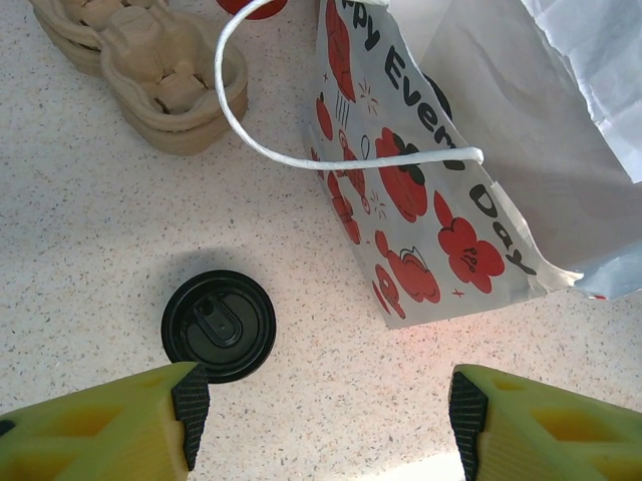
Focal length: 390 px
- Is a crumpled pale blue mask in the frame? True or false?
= false
- Give the pixel coordinates of a low black lid.
= (220, 325)
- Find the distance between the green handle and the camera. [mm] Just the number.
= no green handle in this image
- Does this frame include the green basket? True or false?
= false
